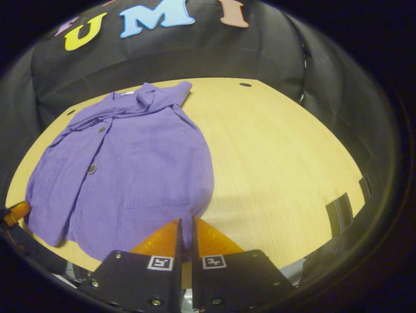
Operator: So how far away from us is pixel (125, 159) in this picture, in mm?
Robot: Pixel (125, 159) sits about 186 mm away.
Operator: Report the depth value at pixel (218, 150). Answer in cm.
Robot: Roughly 21.6 cm from the viewpoint.
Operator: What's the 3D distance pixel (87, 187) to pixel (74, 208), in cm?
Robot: Best guess: 4.5 cm.
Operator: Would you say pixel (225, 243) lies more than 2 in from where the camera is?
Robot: yes
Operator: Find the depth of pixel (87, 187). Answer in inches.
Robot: 5.6 in.
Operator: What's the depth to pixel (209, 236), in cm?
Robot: Looks like 10.0 cm.
